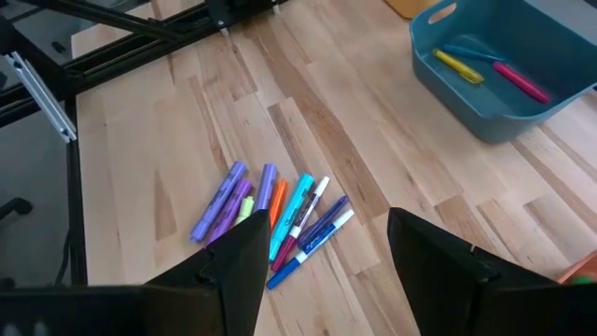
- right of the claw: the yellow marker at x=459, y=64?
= yes
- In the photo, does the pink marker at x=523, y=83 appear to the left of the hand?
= no
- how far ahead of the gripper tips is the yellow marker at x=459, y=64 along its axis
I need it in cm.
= 37.2
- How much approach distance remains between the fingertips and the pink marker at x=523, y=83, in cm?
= 33.3
